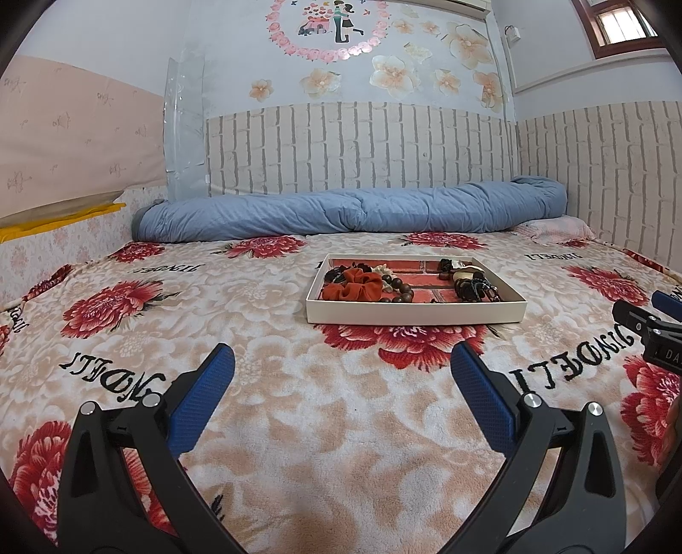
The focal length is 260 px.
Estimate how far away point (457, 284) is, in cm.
42.0
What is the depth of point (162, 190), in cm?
112.5
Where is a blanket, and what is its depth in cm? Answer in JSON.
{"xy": [342, 439], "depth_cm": 18.0}
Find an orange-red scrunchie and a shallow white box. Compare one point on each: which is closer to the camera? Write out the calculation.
Orange-red scrunchie: at (363, 287), depth ≈ 37.8 cm
Shallow white box: at (510, 310), depth ≈ 32.6 cm
Comparison: 32.6 < 37.8
Closer: shallow white box
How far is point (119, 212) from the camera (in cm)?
80.6
